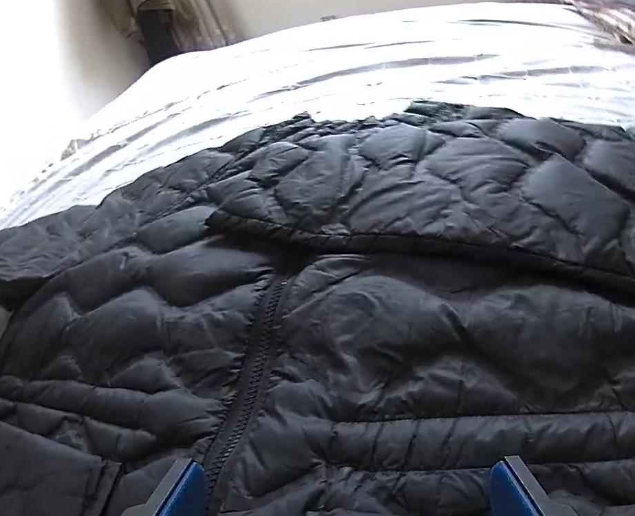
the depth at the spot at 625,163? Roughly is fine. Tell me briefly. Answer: The depth of the spot at 625,163 is 0.24 meters.
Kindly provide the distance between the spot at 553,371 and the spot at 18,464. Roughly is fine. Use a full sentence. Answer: The spot at 553,371 and the spot at 18,464 are 0.30 meters apart.
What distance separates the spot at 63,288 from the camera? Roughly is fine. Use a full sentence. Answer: In camera coordinates, the spot at 63,288 has a depth of 0.32 meters.
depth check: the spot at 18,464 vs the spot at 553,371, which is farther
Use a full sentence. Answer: For the spot at 18,464 versus the spot at 553,371, the deeper object is the spot at 18,464.
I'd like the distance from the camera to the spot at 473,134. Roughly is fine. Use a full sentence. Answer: Relative to the camera, the spot at 473,134 sits at a depth of 0.32 meters.
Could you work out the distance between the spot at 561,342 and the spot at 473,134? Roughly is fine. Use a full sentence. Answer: The actual distance between the spot at 561,342 and the spot at 473,134 is close to 0.20 meters.
